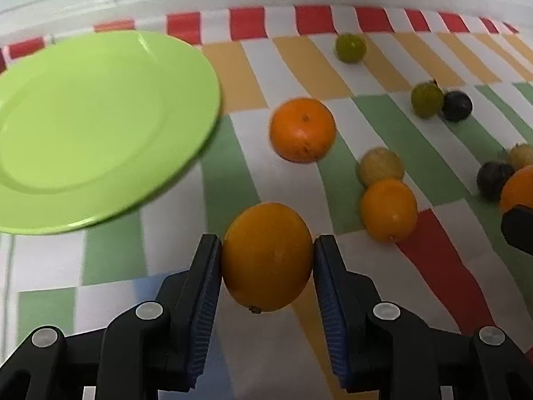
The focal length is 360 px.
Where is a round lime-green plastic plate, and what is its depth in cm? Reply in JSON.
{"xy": [95, 120], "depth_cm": 24.2}
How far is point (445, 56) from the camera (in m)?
0.352
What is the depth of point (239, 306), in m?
0.164
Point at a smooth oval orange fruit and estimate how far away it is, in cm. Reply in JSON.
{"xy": [388, 204], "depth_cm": 18.1}
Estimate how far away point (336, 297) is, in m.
0.084
